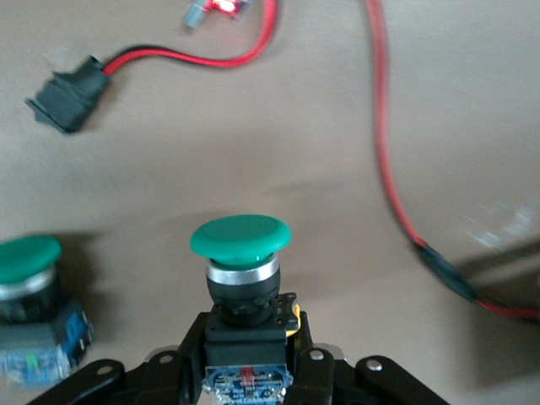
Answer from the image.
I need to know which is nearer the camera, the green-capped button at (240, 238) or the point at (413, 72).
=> The green-capped button at (240, 238)
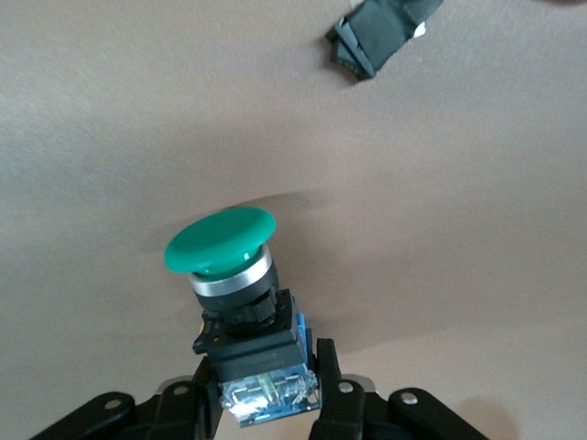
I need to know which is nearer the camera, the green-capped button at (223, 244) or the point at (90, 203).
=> The green-capped button at (223, 244)
